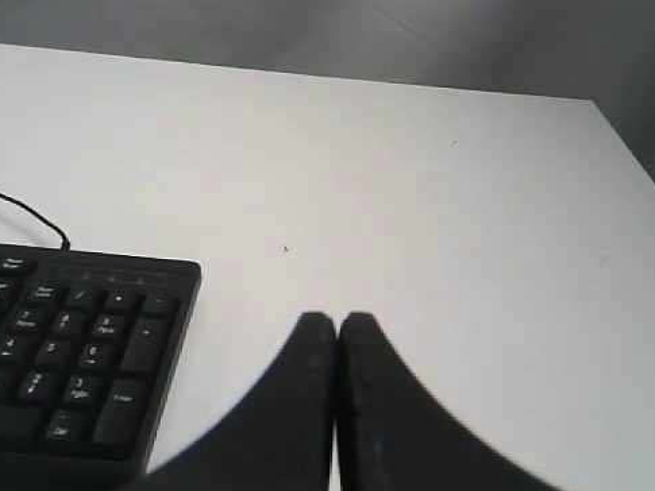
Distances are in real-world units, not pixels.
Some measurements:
How far is pixel [432, 455] located from pixel [278, 418]?
0.019 meters
Depth check: is pixel [651, 430] in front of pixel [278, 418] from the camera's point of view?
Nope
Which one's nearer, pixel [358, 197] or pixel [432, 455]?
Pixel [432, 455]
quick check: pixel [164, 55] or pixel [231, 271] closer to cam?
Pixel [231, 271]
Tell me the distance from the viewpoint to pixel [226, 244].
0.433 meters
